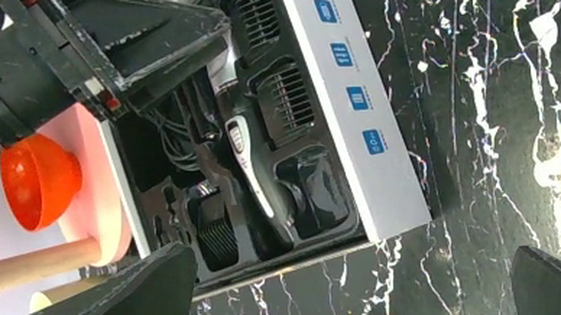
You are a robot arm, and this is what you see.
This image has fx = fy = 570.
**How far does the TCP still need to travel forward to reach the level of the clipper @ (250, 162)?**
0.190 m.

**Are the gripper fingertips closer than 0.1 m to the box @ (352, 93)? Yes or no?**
No.

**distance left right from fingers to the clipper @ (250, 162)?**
Left by 0.073 m.

